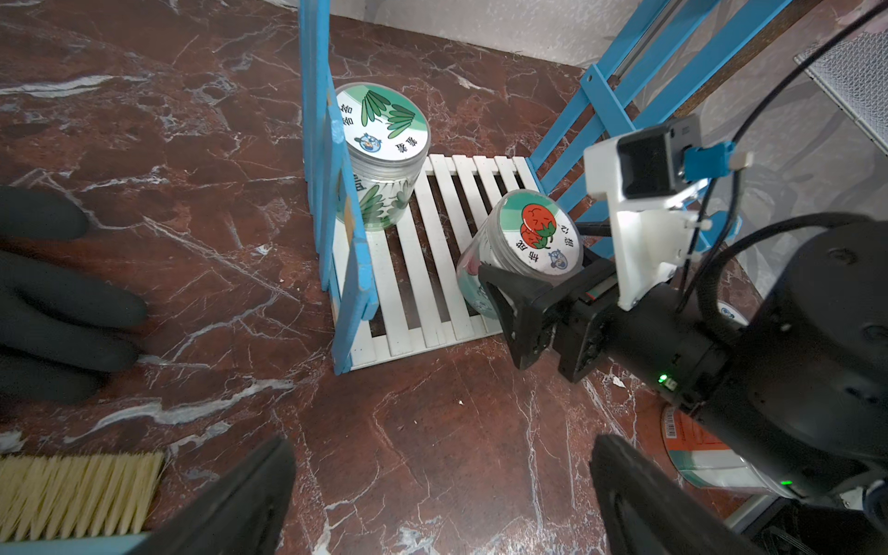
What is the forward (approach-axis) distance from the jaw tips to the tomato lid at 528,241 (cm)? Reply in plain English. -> About 16.8 cm, forward only.
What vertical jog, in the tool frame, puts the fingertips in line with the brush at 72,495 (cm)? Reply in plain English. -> The gripper should go 9.5 cm down.
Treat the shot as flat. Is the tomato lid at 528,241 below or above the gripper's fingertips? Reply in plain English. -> The tomato lid at 528,241 appears above the gripper's fingertips in the shot.
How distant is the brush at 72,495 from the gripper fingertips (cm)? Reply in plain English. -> Distance is 23.4 cm.
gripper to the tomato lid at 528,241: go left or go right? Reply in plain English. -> right
